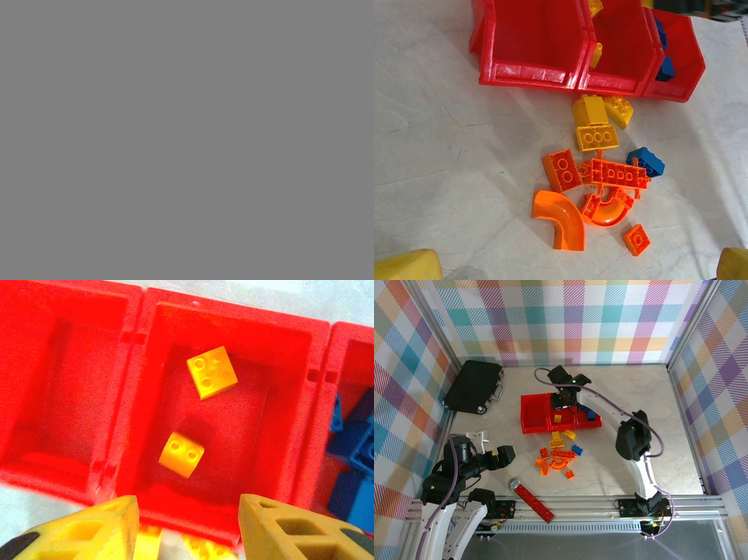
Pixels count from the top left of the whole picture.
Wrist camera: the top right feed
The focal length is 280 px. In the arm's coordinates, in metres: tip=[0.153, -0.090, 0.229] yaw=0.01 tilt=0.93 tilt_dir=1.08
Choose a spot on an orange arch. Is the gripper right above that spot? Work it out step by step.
Orange arch: pixel (560, 218)
Spot straight below the gripper: (455, 256)
Error right in the picture ≈ 0.106 m
Error up in the picture ≈ 0.042 m
Picture right, in the arm's axes = (cos(yaw), sin(yaw)) = (cos(0.01), sin(0.01)) = (1.000, 0.010)
Picture up, in the arm's axes = (-sin(yaw), cos(yaw)) = (-0.010, 1.000)
Move = error right × picture right + error up × picture up = 0.106 × (1.000, 0.010) + 0.042 × (-0.010, 1.000) = (0.106, 0.043) m
Goal = tip + move = (0.153, -0.090) + (0.106, 0.043) = (0.259, -0.047) m
Length of the move = √(0.106² + 0.043²) = 0.114 m
Lined up (within 0.02 m)? 0.114 ≥ 0.02, so no
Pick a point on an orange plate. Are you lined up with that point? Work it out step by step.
Orange plate: pixel (616, 173)
Spot straight below the gripper: (455, 256)
Error right in the picture ≈ 0.184 m
Error up in the picture ≈ 0.103 m
Picture right, in the arm's axes = (cos(yaw), sin(yaw)) = (cos(0.01), sin(0.01)) = (1.000, 0.010)
Picture up, in the arm's axes = (-sin(yaw), cos(yaw)) = (-0.010, 1.000)
Move = error right × picture right + error up × picture up = 0.184 × (1.000, 0.010) + 0.103 × (-0.010, 1.000) = (0.183, 0.105) m
Goal = tip + move = (0.153, -0.090) + (0.183, 0.105) = (0.336, 0.015) m
Length of the move = √(0.183² + 0.105²) = 0.211 m
Lined up (within 0.02 m)? 0.211 ≥ 0.02, so no
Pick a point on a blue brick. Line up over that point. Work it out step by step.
Blue brick: pixel (646, 162)
Spot straight below the gripper: (455, 256)
Error right in the picture ≈ 0.235 m
Error up in the picture ≈ 0.128 m
Picture right, in the arm's axes = (cos(yaw), sin(yaw)) = (cos(0.01), sin(0.01)) = (1.000, 0.010)
Picture up, in the arm's axes = (-sin(yaw), cos(yaw)) = (-0.010, 1.000)
Move = error right × picture right + error up × picture up = 0.235 × (1.000, 0.010) + 0.128 × (-0.010, 1.000) = (0.234, 0.130) m
Goal = tip + move = (0.153, -0.090) + (0.234, 0.130) = (0.387, 0.040) m
Length of the move = √(0.234² + 0.130²) = 0.268 m
Lined up before the move (within 0.02 m)? 0.268 ≥ 0.02, so no
